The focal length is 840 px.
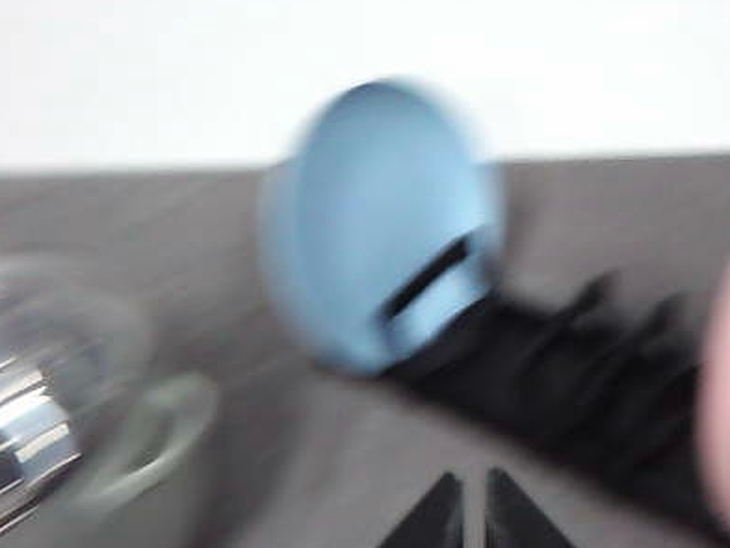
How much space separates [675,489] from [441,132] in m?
0.30

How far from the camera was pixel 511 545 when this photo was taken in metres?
0.10

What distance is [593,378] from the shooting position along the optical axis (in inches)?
21.96

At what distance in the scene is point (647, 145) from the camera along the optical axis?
804 millimetres

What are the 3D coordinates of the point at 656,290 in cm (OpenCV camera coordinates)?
(23.1, 1.3, 64.5)

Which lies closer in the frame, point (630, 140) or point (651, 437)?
point (651, 437)

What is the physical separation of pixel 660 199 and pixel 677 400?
0.26 metres

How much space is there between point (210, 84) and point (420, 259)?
1.206ft

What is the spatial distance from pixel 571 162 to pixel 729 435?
483 mm

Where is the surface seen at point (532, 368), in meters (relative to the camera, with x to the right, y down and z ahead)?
(0.104, 0.059, 0.517)

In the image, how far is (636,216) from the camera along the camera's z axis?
725mm

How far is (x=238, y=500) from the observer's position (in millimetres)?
567

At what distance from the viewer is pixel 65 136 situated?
0.97 meters

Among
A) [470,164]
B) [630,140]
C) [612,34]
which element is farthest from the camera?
[630,140]

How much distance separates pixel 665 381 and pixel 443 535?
47.6 centimetres

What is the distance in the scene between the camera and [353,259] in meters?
0.61

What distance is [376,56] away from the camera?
82.3cm

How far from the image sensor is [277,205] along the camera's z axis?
0.55 m

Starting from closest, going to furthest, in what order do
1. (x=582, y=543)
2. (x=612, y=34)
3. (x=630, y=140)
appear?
(x=582, y=543) < (x=612, y=34) < (x=630, y=140)

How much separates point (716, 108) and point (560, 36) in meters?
0.16

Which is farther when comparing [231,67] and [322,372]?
[231,67]

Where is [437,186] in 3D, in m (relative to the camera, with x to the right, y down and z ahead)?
(0.055, -0.067, 0.640)
